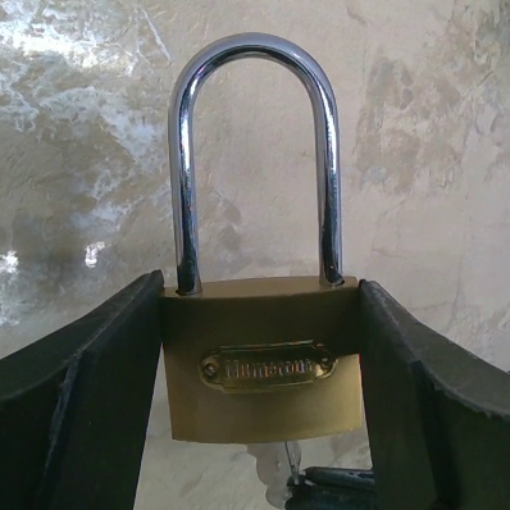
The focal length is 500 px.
**Question:** how long the brass padlock in real life
Measure in centimeters.
**Answer:** 11.5 cm

**Question:** Does the brass padlock measure wider than 3 cm across? Yes or no?
**Answer:** yes

**Question:** Q: distance between the brass padlock at pixel x=260, y=351 and the shackle at pixel x=251, y=44? Measure in centimeters.
**Answer:** 8.4 cm

